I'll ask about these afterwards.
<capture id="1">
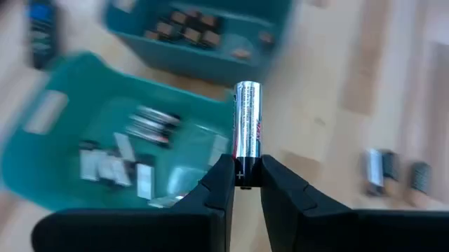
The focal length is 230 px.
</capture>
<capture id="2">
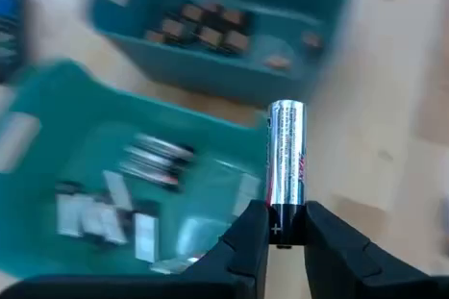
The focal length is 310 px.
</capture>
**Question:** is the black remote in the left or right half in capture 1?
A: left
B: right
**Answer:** A: left

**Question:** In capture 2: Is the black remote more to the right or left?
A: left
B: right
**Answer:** A: left

